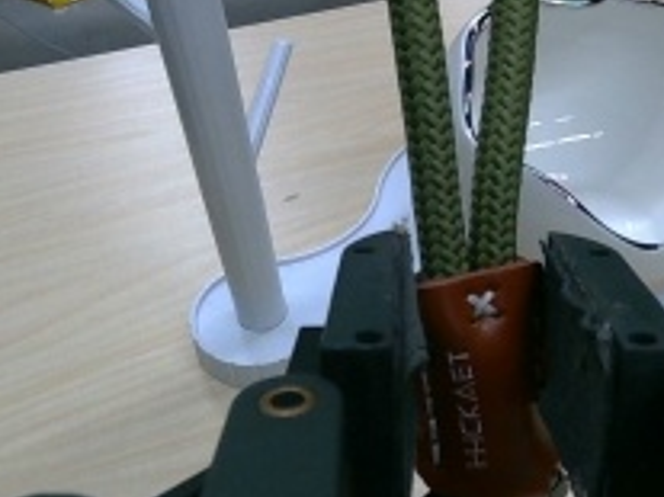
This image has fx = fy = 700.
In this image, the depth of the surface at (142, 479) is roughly 0.255 m.
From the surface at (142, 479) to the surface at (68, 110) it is 0.267 m.
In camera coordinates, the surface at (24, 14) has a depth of 1.992 m.
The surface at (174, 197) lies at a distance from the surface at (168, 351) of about 0.104 m.
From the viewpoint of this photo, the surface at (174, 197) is 0.373 m away.
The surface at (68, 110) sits 0.443 m from the camera.
